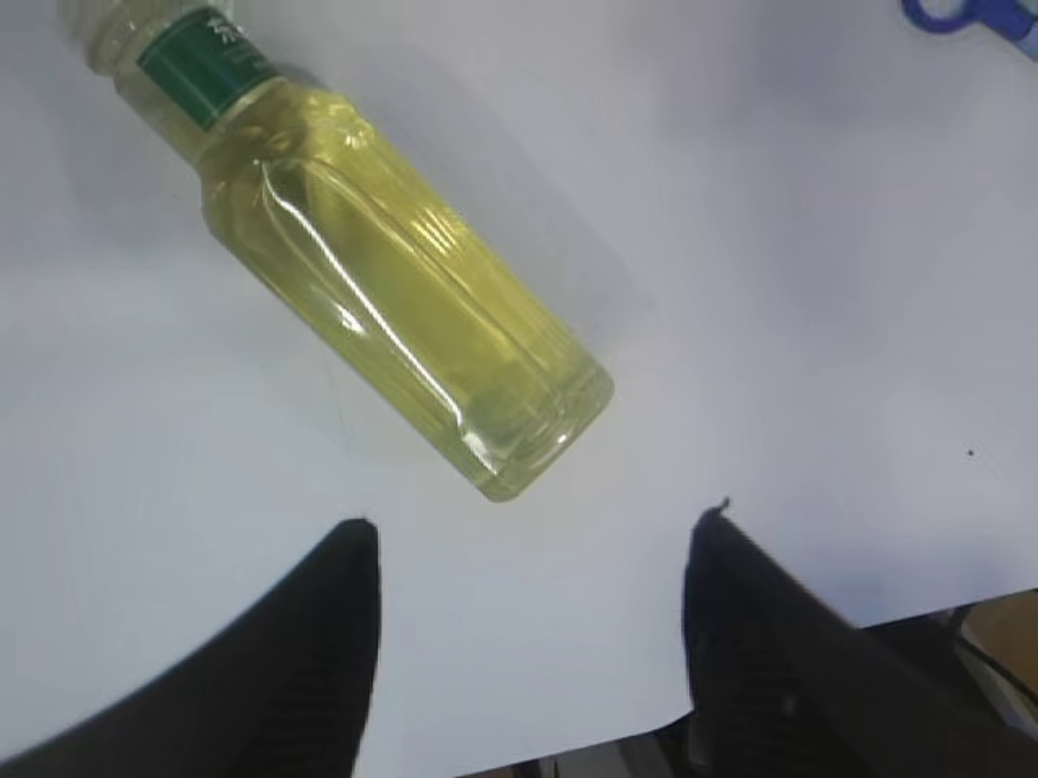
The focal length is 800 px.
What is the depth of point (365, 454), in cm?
32.0
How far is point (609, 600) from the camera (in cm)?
34.3
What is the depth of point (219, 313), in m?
0.30
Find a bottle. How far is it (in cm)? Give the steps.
Position in the image: (390, 286)
Endpoints: (259, 279), (392, 146)
Size in the image = sqrt((392 - 259)^2 + (279 - 146)^2) = 188 px
Actual size ≈ 6.0 cm
Depth = focal length * actual size / size in the image = 800 * 6.0 / 188 = 25.5 cm
